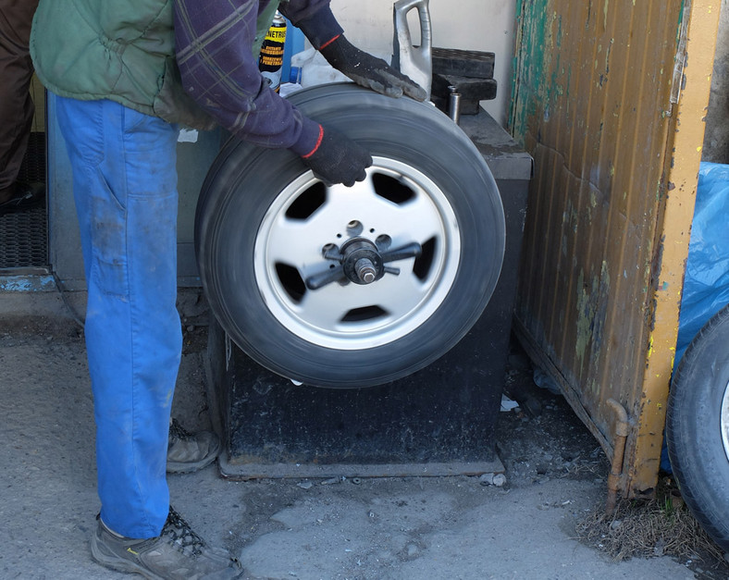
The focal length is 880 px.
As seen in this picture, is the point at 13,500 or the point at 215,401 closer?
the point at 13,500

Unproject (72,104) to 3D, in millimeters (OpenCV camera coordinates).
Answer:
(-657, -417, 1977)

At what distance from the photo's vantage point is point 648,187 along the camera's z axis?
2.28 metres

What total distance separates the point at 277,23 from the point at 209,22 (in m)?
1.12

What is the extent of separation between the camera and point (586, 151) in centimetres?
269

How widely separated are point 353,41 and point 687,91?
158 cm

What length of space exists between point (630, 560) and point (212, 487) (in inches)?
49.0

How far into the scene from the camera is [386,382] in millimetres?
2482

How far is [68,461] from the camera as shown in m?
2.78

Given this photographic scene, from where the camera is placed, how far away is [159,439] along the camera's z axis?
7.41ft

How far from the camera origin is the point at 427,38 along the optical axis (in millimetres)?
2721

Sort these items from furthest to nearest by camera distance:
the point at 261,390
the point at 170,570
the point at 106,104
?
the point at 261,390
the point at 170,570
the point at 106,104

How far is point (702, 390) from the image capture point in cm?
230

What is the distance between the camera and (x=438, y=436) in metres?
2.81

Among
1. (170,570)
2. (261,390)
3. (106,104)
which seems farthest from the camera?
(261,390)

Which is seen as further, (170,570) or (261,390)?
(261,390)

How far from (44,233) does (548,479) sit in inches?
94.5

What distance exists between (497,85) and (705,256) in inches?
40.2

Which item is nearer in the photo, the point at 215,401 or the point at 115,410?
the point at 115,410

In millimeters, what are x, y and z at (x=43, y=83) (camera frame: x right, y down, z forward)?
(-745, -479, 2039)

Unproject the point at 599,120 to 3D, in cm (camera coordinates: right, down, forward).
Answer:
(69, -50, 259)

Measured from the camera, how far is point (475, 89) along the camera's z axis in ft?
9.37

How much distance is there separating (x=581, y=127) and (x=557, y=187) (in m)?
0.27
